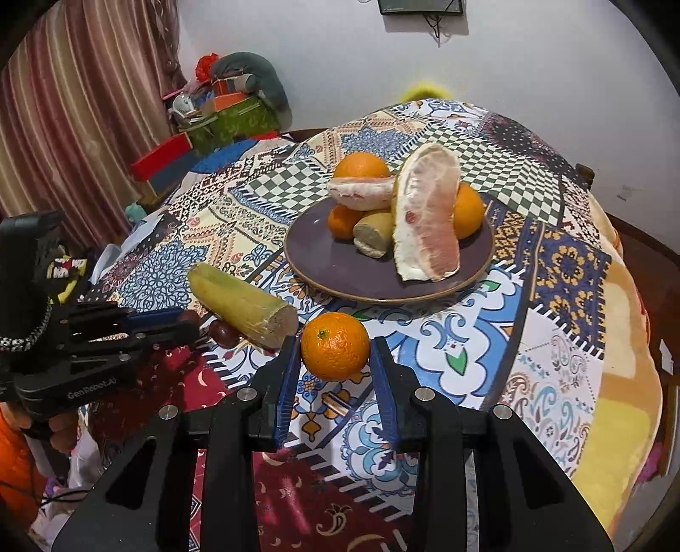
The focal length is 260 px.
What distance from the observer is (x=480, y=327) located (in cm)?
15.6

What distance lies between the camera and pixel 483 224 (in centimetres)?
21.1

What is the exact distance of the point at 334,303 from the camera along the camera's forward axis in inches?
8.08

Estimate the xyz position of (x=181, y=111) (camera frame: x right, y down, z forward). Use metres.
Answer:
(-1.025, -1.159, 1.295)

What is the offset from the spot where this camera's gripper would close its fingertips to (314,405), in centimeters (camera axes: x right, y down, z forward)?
(-1.1, 3.9, 1.8)

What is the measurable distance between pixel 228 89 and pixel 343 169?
5.227 ft

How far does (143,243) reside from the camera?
0.365 metres

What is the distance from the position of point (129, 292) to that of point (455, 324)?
0.324m

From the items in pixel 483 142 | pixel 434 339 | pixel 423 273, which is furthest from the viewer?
pixel 483 142

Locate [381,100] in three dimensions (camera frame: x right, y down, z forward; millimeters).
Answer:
(272, -984, 1166)

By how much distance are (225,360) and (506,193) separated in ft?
1.157

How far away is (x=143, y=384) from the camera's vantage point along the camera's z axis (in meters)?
0.164

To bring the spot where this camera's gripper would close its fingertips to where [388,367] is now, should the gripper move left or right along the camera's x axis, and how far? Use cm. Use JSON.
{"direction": "right", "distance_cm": 2.0}

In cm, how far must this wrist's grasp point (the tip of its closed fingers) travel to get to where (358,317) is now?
6.2

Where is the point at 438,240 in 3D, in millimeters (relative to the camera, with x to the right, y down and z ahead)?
(78, -30, 181)

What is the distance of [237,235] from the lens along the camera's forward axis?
282 millimetres

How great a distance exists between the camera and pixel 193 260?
265 millimetres

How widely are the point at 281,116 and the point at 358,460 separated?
1.853 m

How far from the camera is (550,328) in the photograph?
14.4cm

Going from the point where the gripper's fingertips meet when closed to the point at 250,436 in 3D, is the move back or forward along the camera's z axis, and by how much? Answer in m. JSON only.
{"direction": "back", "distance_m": 0.065}

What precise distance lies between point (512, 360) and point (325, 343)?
125 millimetres

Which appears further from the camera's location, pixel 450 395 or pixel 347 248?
pixel 347 248

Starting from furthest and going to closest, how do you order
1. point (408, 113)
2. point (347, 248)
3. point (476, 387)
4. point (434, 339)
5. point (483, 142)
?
point (408, 113) → point (483, 142) → point (347, 248) → point (434, 339) → point (476, 387)

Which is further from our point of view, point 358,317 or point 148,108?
point 148,108

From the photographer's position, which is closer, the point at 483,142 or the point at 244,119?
the point at 483,142

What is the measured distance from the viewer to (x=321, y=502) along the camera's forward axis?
0.102m

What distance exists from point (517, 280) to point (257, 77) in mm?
1703
